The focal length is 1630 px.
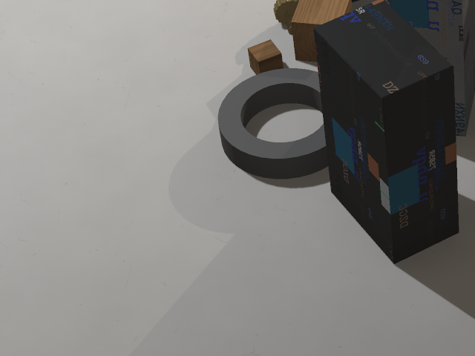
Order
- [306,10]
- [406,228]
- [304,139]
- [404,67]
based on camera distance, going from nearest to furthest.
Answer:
[404,67] < [406,228] < [304,139] < [306,10]

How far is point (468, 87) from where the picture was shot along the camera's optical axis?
137.9 cm

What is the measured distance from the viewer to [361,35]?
1.224 m

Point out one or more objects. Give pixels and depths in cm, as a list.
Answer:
- box (389,128): 119.4 cm

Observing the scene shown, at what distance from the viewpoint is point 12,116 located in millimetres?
1477

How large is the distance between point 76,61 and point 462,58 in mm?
386

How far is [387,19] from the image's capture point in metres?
1.234

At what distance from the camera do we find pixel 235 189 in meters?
1.376

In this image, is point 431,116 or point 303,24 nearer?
point 431,116

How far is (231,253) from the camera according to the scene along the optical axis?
1324 millimetres

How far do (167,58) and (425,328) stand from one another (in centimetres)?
40.7

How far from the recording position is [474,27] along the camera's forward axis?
54.46 inches

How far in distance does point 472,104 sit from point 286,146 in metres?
0.173

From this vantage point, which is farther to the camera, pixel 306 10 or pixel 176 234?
pixel 306 10

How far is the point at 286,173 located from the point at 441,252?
156 mm

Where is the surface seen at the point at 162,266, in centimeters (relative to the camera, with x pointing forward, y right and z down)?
(132.2, -6.0, 7.2)

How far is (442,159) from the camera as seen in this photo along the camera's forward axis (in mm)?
1245

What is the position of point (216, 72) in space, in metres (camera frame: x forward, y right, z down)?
(1.488, -0.019, -0.096)
